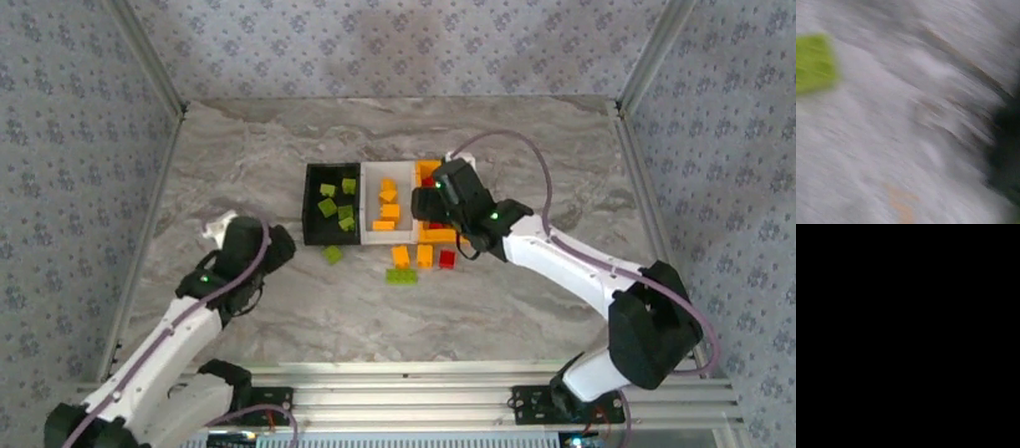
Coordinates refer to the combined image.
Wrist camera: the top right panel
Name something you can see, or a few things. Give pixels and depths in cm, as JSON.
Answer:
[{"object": "loose green brick", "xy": [807, 62], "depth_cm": 18.7}]

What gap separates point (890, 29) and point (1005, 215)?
0.153m

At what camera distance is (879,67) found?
225 mm

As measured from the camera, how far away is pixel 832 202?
0.633 feet

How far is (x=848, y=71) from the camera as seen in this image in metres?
0.216

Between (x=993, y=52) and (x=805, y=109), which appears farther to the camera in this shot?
(x=993, y=52)

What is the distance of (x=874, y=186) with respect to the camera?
8.06 inches

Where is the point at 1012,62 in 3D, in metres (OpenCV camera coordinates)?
(0.083, -0.039, 0.267)

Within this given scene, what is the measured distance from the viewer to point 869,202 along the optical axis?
7.92 inches

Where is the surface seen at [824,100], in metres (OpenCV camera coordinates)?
(-0.054, -0.007, 0.206)

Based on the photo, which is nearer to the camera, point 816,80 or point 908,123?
point 816,80

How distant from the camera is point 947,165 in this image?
8.89 inches

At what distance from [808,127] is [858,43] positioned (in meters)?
0.068

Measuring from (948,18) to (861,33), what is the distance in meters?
0.073

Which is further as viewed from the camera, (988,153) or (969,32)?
(969,32)

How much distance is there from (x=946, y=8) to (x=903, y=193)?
0.144 metres

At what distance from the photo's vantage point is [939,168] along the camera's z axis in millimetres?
223

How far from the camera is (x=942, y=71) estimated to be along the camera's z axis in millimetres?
242
